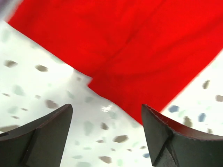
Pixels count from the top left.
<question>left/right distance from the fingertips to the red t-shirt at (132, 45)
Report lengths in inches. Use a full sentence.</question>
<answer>The TCP must translate sideways to align with the red t-shirt at (132, 45), by 1.3 inches right.</answer>
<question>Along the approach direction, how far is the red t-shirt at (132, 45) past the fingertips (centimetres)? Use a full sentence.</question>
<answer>The forward distance from the fingertips along the tool axis to the red t-shirt at (132, 45) is 7.4 centimetres.</answer>
